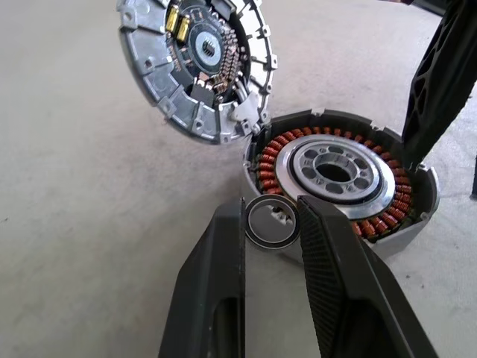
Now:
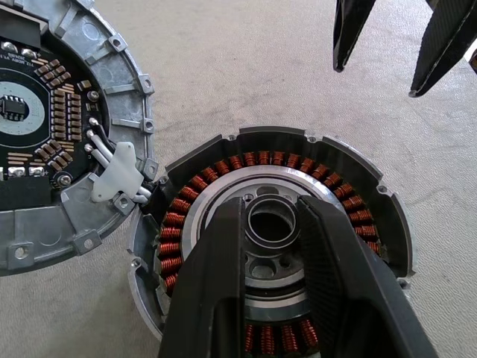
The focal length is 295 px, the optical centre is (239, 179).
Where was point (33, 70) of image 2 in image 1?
[221, 31]
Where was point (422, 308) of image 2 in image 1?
[433, 259]
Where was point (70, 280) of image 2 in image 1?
[178, 181]
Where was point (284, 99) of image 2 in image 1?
[352, 110]
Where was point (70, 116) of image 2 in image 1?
[231, 65]
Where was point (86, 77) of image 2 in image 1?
[244, 45]
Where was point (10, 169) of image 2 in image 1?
[198, 81]
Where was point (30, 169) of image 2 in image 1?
[206, 85]
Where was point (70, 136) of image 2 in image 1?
[228, 76]
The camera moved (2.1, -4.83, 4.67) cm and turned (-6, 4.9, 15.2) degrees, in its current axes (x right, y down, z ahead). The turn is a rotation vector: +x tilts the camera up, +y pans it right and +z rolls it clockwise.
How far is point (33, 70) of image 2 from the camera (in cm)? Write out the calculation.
Match in image 1: (221, 31)
Lens distortion: small
With the camera's turn undone = (221, 31) rotated by (6, -4.9, -15.2) degrees = (148, 2)
Parallax in x = 148 - 33 = 115 px
Pixels from centre = 148 - 239 = -91 px
Depth = (focal length * move right - pixels from centre * move ahead) / parallax = (295 * 2.1 - (-91) * 4.67) / 115 = (619.5 - (-424.97)) / 115 = 1044.47 / 115 = 9.1 cm
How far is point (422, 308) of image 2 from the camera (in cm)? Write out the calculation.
Match in image 1: (433, 259)
Lens distortion: small
With the camera's turn undone = (433, 259) rotated by (6, -4.9, -15.2) degrees = (406, 177)
Parallax in y = 177 - 308 = -131 px
Pixels from centre = 177 - 179 = -2 px
Depth = (focal length * move down - pixels from centre * move ahead) / parallax = (295 * (-4.83) - (-2) * 4.67) / (-131) = (-1424.85 - (-9.34)) / (-131) = -1415.51 / (-131) = 10.8 cm
